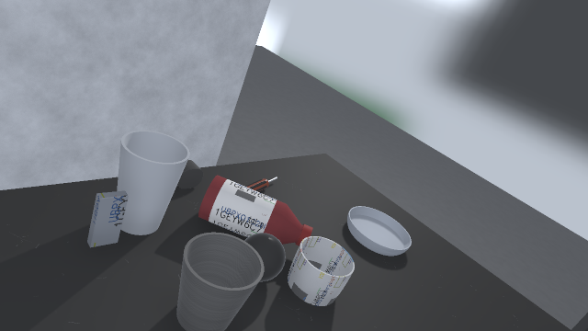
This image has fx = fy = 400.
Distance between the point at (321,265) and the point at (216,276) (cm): 16 cm
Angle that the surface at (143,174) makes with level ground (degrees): 84°
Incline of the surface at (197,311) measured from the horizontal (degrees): 81°
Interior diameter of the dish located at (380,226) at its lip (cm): 11 cm
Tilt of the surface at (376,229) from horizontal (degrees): 0°
